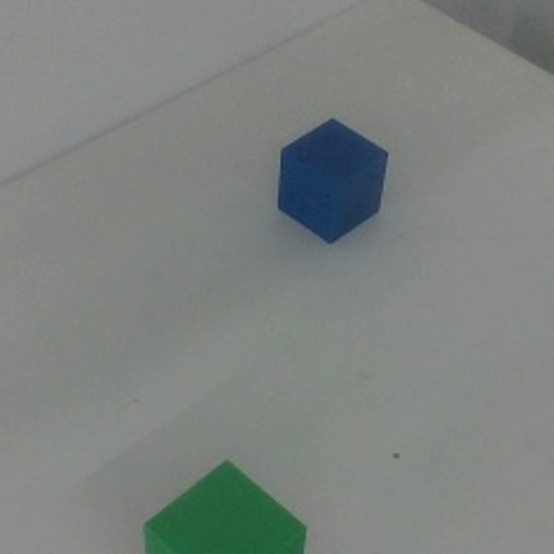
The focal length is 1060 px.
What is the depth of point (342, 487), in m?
0.599
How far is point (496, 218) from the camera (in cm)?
74.5
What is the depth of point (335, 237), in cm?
72.4
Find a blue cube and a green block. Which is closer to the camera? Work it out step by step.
Blue cube: at (335, 160), depth ~ 69.2 cm
Green block: at (225, 541), depth ~ 44.0 cm
Compare the depths: 44.0 < 69.2
Answer: green block
